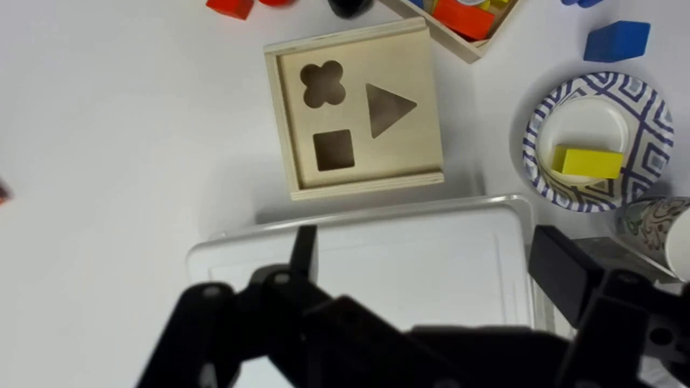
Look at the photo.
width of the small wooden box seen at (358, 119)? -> ~5.5 inches
